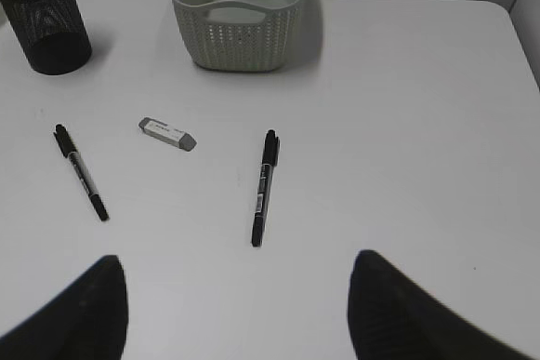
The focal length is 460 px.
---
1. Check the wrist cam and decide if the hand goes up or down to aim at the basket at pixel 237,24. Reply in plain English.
Nudge it up.
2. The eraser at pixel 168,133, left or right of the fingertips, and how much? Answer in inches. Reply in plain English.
Just about 3 in left.
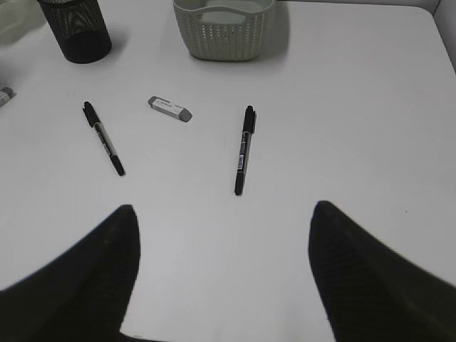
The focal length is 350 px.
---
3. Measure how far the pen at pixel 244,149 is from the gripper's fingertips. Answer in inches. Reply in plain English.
Looks like 12 in.
